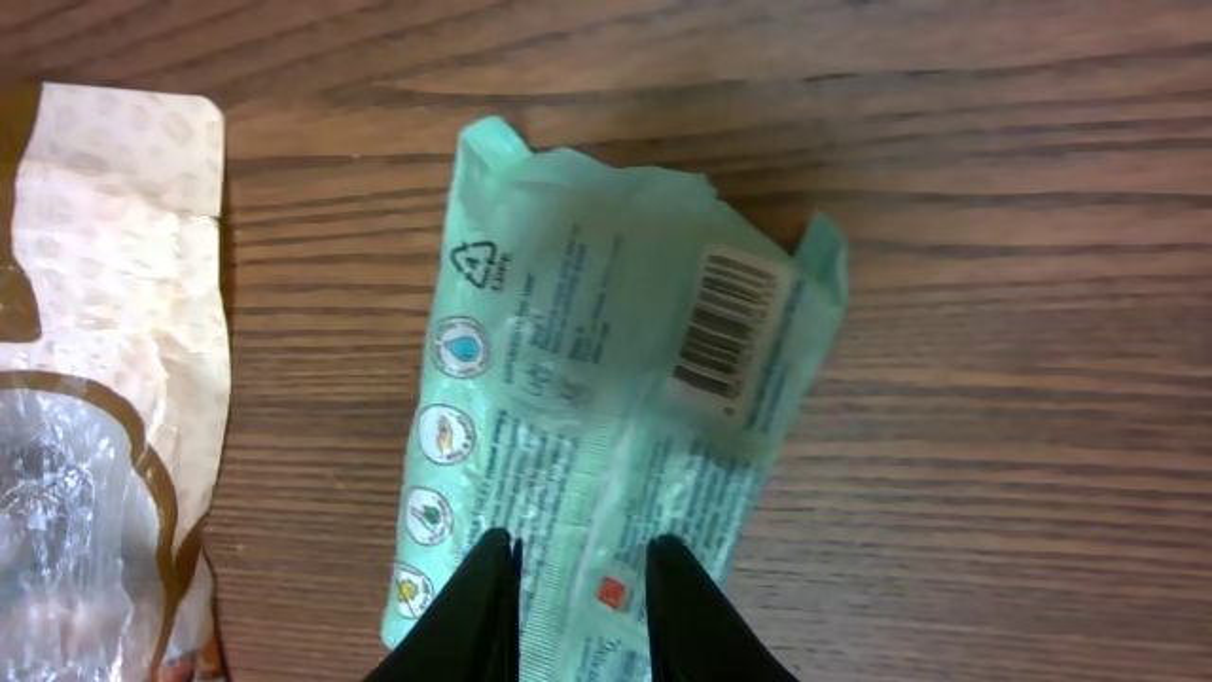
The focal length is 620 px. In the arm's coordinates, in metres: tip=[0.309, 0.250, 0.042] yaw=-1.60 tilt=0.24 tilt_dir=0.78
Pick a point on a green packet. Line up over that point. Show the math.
Green packet: pixel (606, 360)
Going straight down, the gripper lands at: (612, 520)
Gap right in the image ≈ -0.001 m
Gap up in the image ≈ 0.029 m
Image right, in the arm's axes = (cos(yaw), sin(yaw)) = (cos(-1.60), sin(-1.60)) = (-0.029, -1.000)
Image up, in the arm's axes = (-sin(yaw), cos(yaw)) = (1.000, -0.029)
Move = gap right × image right + gap up × image up = -0.001 × (-0.029, -1.000) + 0.029 × (1.000, -0.029) = (0.029, 0.000) m
New position = tip + move = (0.309, 0.250) + (0.029, 0.000) = (0.338, 0.250) m
Length of the move = √(0.029² + 0.000²) = 0.029 m
Already lined up (within 0.02 m)? 0.029 ≥ 0.02, so no
